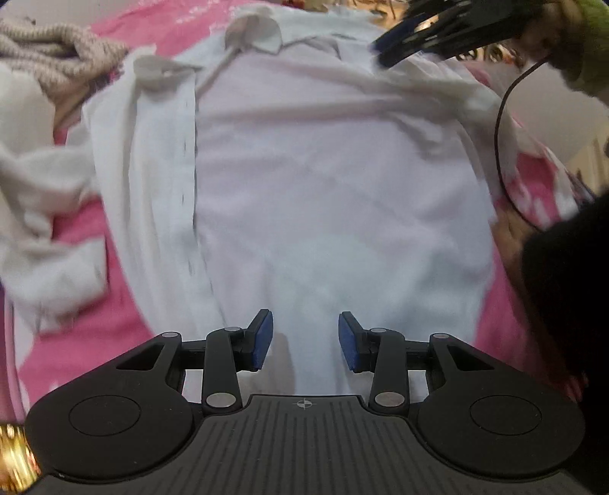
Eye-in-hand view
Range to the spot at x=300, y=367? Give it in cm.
~16.3 cm
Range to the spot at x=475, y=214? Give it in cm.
~21.2 cm
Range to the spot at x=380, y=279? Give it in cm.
~18.6 cm
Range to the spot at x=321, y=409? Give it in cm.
~5.8 cm
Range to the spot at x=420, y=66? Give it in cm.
~25.2 cm
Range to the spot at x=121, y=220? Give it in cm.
~18.4 cm
